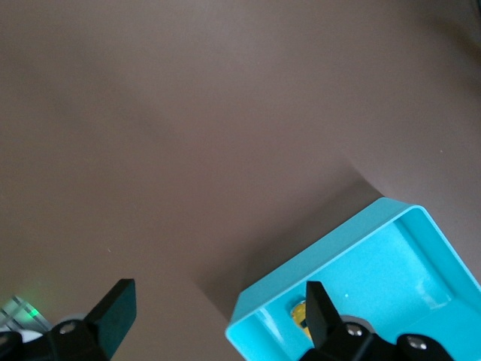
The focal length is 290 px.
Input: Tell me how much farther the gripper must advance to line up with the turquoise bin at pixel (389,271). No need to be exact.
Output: The turquoise bin is 30cm ahead.
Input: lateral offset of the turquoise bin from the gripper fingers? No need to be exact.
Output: 26cm to the right to line up with the turquoise bin.
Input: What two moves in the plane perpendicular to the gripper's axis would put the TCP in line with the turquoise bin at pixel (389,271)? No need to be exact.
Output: To line the gripper up with the turquoise bin at pixel (389,271) in its own frame, it should move 26cm to the right and 13cm down.
